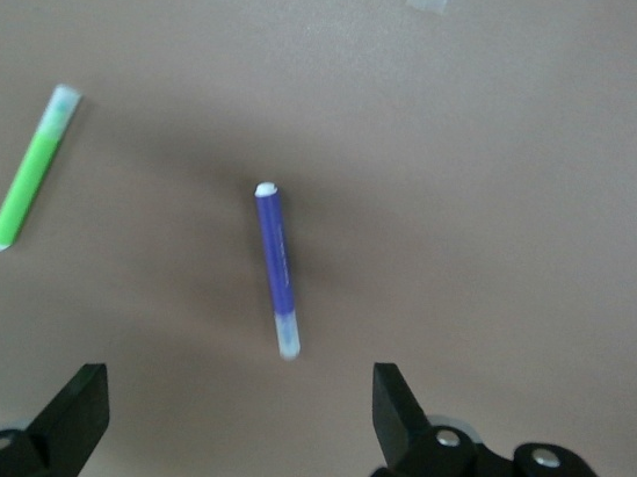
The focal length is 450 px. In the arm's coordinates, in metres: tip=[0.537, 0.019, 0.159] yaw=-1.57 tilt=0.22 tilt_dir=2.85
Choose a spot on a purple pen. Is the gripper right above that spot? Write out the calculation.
Purple pen: pixel (267, 193)
Spot straight below the gripper: (268, 227)
Gap right in the picture ≈ -0.001 m
Gap up in the picture ≈ 0.024 m
Picture right, in the arm's axes = (cos(yaw), sin(yaw)) = (cos(-1.57), sin(-1.57)) = (0.001, -1.000)
Picture up, in the arm's axes = (-sin(yaw), cos(yaw)) = (1.000, 0.001)
Move = gap right * picture right + gap up * picture up = -0.001 * (0.001, -1.000) + 0.024 * (1.000, 0.001) = (0.024, 0.001) m
Target = tip + move = (0.537, 0.019) + (0.024, 0.001) = (0.561, 0.020) m
Length of the move = sqrt(0.024^2 + 0.001^2) = 0.024 m
Lined up (within 0.02 m)? 0.024 >= 0.02, so no
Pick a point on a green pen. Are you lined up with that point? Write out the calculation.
Green pen: pixel (65, 99)
Spot straight below the gripper: (268, 227)
Gap right in the picture ≈ -0.137 m
Gap up in the picture ≈ 0.088 m
Picture right, in the arm's axes = (cos(yaw), sin(yaw)) = (cos(-1.57), sin(-1.57)) = (0.001, -1.000)
Picture up, in the arm's axes = (-sin(yaw), cos(yaw)) = (1.000, 0.001)
Move = gap right * picture right + gap up * picture up = -0.137 * (0.001, -1.000) + 0.088 * (1.000, 0.001) = (0.088, 0.137) m
Target = tip + move = (0.537, 0.019) + (0.088, 0.137) = (0.625, 0.156) m
Length of the move = sqrt(0.088^2 + 0.137^2) = 0.163 m
Lined up (within 0.02 m)? 0.163 >= 0.02, so no
